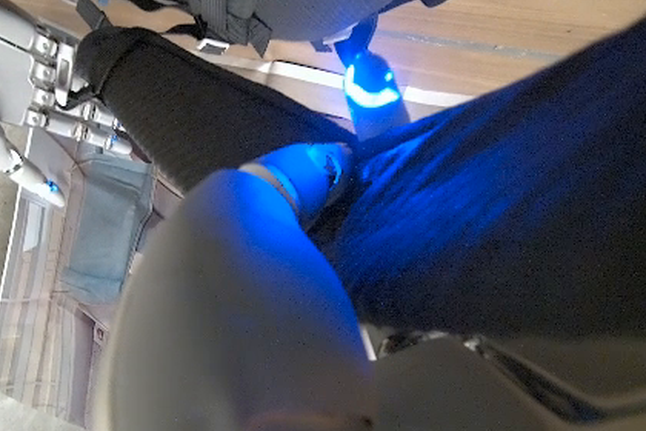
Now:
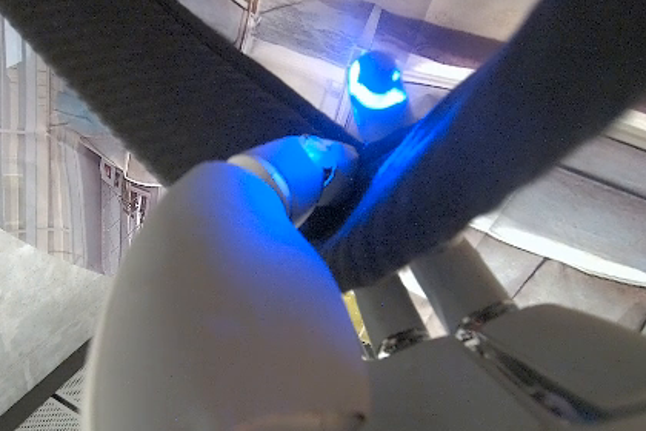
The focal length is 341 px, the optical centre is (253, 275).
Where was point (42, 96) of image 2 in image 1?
[50, 269]
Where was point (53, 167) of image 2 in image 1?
[49, 327]
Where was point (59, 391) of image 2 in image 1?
out of view
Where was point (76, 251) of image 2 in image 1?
[59, 404]
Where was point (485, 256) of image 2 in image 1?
hidden
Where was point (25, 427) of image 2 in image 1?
out of view
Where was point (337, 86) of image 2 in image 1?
hidden
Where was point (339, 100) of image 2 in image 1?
hidden
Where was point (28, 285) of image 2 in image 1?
out of view
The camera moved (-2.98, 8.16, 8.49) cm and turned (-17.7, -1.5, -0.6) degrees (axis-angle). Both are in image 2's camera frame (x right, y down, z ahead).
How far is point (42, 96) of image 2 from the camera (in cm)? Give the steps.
Same point in image 1: (50, 269)
Lens distortion: small, but non-square pixels can throw off triangulation
Depth by eye ≈ 77.8 cm
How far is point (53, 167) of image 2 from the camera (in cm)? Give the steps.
Same point in image 1: (49, 327)
Lens distortion: small, but non-square pixels can throw off triangulation
Depth by eye ≈ 86.7 cm
